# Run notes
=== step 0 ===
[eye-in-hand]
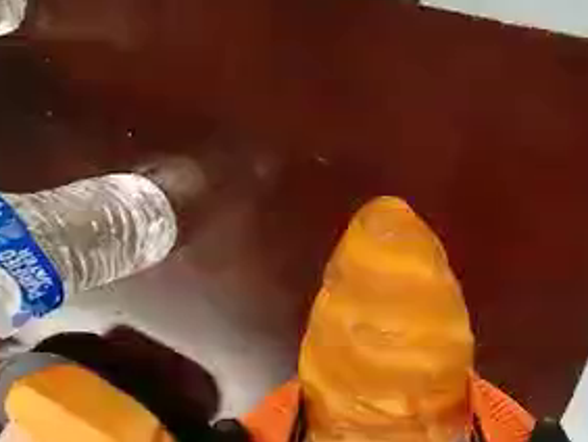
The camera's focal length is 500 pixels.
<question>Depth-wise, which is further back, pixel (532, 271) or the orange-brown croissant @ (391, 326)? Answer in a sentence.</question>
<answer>Of pixel (532, 271) and the orange-brown croissant @ (391, 326), the one farther from the camera is pixel (532, 271).</answer>
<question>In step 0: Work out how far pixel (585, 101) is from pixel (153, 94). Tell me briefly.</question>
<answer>Straight-line distance, pixel (585, 101) to pixel (153, 94): 0.251 meters.</answer>
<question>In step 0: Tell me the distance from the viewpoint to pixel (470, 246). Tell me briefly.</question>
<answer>The distance between the lens and pixel (470, 246) is 0.268 meters.</answer>
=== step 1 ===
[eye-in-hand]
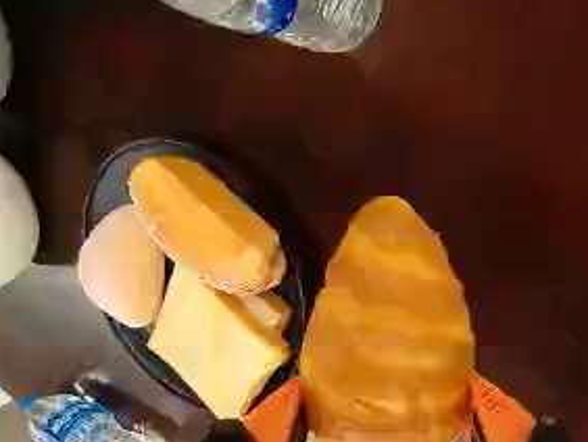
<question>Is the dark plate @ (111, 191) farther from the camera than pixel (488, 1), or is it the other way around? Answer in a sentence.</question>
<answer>Between pixel (488, 1) and the dark plate @ (111, 191), the one that lies farther from the camera is the dark plate @ (111, 191).</answer>
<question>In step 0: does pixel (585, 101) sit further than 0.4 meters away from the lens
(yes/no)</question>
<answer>no</answer>
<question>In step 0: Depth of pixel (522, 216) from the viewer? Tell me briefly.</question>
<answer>Pixel (522, 216) lies at roughly 0.250 meters from the camera.</answer>
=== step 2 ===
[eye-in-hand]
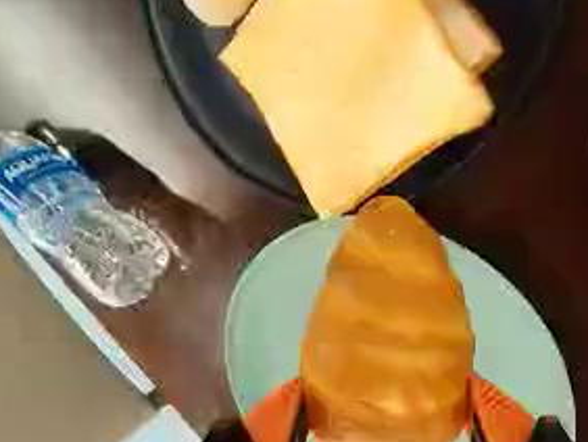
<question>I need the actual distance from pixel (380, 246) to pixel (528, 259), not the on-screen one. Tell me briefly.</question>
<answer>The 3D distance between pixel (380, 246) and pixel (528, 259) comes to 0.156 meters.</answer>
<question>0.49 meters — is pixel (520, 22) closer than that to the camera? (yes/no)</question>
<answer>yes</answer>
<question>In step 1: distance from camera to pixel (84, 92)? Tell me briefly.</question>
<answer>Pixel (84, 92) has a depth from the camera of 0.514 meters.</answer>
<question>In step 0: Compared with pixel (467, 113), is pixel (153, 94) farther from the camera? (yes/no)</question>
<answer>yes</answer>
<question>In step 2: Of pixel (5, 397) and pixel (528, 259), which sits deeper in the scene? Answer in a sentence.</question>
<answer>Comparing pixel (528, 259) and pixel (5, 397), the more distant object is pixel (5, 397).</answer>
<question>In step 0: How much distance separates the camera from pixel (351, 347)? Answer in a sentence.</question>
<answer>By my estimate, pixel (351, 347) is 0.161 meters from the camera.</answer>
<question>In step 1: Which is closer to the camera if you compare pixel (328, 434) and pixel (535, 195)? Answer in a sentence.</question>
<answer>Checking pixel (328, 434) against pixel (535, 195), the one with less depth is pixel (328, 434).</answer>
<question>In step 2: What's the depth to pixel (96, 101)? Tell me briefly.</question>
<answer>The depth at pixel (96, 101) is 0.436 meters.</answer>
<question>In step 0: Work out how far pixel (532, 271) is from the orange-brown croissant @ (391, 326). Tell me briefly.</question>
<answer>From pixel (532, 271) to the orange-brown croissant @ (391, 326) it is 0.138 meters.</answer>
